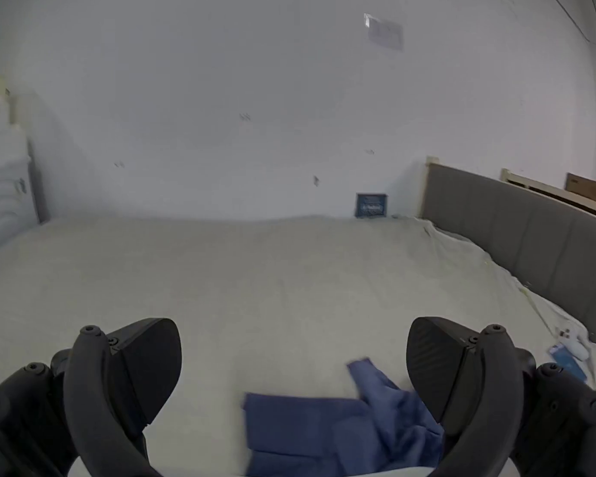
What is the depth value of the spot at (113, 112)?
838 mm
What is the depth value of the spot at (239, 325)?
511 mm
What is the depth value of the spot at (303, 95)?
975 mm
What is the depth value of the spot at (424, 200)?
1170 mm
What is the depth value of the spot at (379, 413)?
328 mm
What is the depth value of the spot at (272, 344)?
470 mm
